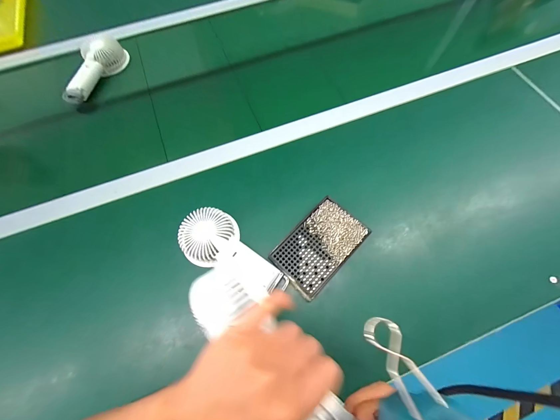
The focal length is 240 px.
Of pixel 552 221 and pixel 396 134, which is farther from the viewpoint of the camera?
pixel 396 134

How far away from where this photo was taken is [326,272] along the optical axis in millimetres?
343

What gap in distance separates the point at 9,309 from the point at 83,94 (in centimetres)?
46.5

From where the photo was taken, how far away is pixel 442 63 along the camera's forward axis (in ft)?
5.71

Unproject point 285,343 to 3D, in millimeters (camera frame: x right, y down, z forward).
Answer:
(4, 105, 185)

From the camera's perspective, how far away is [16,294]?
47.2cm

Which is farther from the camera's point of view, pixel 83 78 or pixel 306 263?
pixel 83 78

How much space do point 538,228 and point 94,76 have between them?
0.90 m

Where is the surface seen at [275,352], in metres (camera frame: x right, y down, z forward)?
(-0.003, 0.104, 0.174)

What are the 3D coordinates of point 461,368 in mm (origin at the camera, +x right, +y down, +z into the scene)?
(725, 631, 942)

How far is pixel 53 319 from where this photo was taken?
0.58m

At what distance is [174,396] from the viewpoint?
0.19m

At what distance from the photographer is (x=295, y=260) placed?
1.157ft

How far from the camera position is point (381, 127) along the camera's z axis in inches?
20.12

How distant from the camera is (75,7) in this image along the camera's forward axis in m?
0.74

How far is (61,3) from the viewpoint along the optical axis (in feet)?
2.36

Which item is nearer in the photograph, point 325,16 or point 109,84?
point 109,84

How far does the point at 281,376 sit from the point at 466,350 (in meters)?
1.20

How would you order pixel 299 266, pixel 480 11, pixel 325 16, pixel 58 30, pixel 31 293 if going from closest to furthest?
pixel 299 266 → pixel 31 293 → pixel 325 16 → pixel 58 30 → pixel 480 11

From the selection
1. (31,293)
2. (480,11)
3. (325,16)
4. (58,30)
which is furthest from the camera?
(480,11)

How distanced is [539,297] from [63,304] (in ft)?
3.08

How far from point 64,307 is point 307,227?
653mm

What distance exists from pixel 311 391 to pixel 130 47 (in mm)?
757
